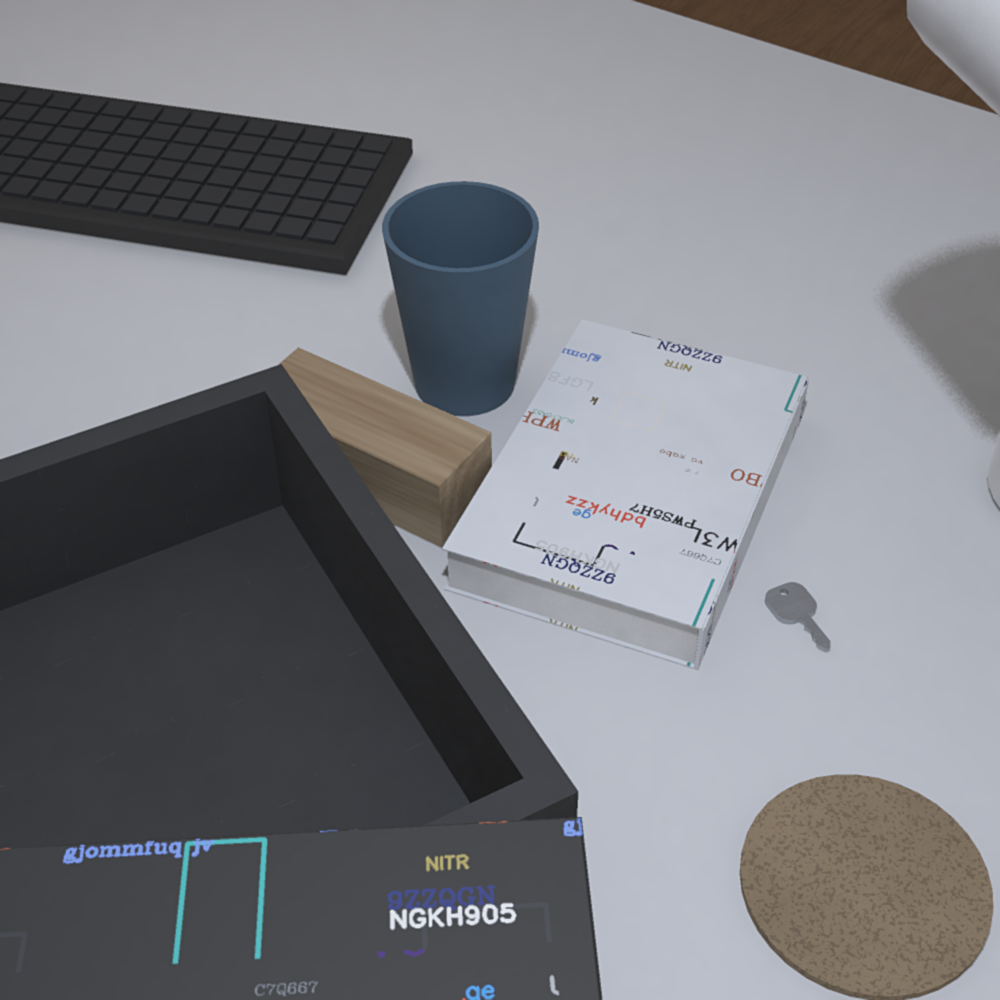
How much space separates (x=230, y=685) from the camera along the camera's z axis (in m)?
0.628

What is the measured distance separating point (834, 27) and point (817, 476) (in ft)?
5.825

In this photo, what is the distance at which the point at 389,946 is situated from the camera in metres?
0.312

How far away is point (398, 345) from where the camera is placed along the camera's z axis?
2.601ft

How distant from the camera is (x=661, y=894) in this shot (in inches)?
22.09

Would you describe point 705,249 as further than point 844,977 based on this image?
Yes

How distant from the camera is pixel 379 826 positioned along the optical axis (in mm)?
579

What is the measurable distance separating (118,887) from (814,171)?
0.710 meters

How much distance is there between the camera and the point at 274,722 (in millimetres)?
615

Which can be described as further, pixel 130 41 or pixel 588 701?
pixel 130 41

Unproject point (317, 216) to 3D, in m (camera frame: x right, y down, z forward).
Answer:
(-0.106, -0.164, 0.854)

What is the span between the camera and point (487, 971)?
30.8 cm

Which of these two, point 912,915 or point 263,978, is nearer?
point 263,978

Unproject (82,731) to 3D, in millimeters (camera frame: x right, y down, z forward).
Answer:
(-173, 96, 612)

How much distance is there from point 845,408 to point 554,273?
0.611 feet

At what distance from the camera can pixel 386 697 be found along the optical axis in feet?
2.045

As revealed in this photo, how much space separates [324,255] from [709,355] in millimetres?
231
